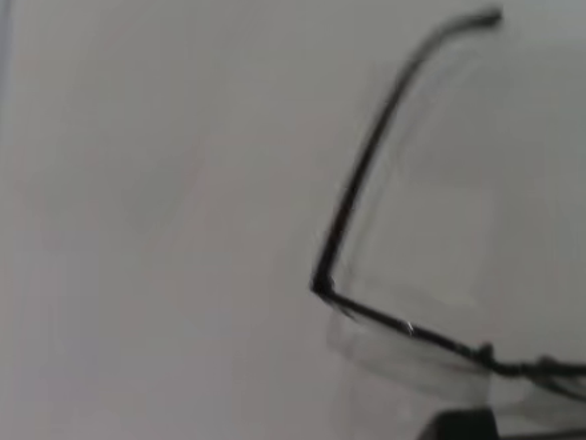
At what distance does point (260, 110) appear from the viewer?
0.405 meters

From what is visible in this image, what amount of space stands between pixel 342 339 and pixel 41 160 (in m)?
0.225

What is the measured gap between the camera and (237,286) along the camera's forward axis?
14.84 inches

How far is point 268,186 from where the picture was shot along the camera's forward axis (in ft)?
1.271

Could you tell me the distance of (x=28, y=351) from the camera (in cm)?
42.4

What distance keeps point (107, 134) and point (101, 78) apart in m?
0.039

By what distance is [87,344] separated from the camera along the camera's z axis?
0.407 m

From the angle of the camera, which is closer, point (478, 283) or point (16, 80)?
point (478, 283)

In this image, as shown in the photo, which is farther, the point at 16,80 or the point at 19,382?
the point at 16,80

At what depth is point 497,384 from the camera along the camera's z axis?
0.309 meters

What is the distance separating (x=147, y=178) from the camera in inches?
16.75

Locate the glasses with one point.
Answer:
(348, 200)

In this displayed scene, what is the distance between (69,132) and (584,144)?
0.923 feet

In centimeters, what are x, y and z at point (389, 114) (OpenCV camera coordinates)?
(4.3, -4.7, 36.3)

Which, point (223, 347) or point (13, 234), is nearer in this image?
point (223, 347)

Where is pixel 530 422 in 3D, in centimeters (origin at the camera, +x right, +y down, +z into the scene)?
(8.5, 7.3, 29.9)

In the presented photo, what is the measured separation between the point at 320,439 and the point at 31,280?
0.642ft

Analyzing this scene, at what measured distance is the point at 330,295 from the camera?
0.349m
